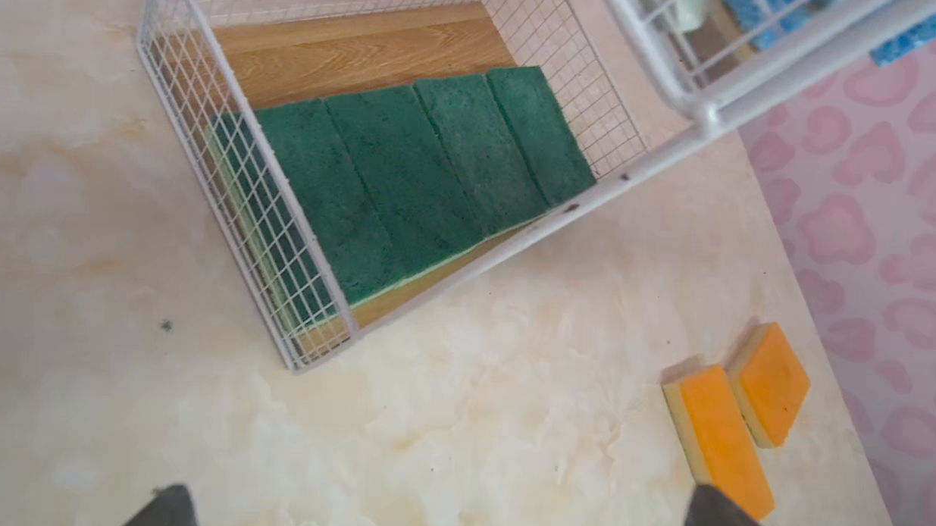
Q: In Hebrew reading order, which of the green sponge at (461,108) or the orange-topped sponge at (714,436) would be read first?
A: The orange-topped sponge
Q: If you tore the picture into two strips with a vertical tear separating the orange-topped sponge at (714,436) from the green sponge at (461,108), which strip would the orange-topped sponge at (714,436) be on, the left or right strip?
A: Right
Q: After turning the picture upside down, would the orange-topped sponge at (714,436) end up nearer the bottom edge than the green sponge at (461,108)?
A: No
